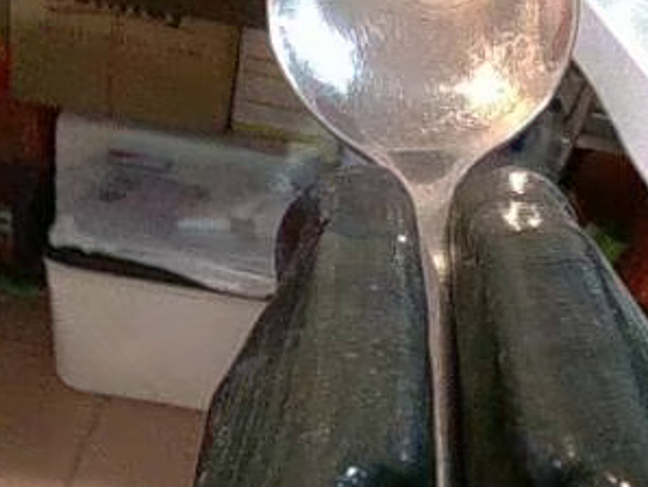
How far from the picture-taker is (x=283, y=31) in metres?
0.12

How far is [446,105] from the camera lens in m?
0.11

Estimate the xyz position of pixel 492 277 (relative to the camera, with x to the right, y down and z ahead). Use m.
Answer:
(0.014, 0.003, 0.072)

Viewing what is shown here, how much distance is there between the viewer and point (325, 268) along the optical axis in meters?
0.07

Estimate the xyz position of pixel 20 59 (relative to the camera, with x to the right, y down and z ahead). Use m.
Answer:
(-0.420, -0.256, 1.218)

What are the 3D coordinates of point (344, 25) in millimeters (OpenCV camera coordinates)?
(3, -29, 117)

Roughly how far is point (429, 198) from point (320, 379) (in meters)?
0.05

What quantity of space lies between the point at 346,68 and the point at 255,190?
3.502 feet

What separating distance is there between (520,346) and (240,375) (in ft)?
0.07

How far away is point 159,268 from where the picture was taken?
3.498 feet

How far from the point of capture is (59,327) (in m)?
1.15

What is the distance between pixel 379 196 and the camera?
9.1cm

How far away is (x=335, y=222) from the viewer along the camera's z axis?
0.266 ft

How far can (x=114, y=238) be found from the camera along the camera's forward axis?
3.481 feet

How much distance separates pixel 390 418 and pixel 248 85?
47.64 inches

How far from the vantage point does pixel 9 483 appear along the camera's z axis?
1.07 metres
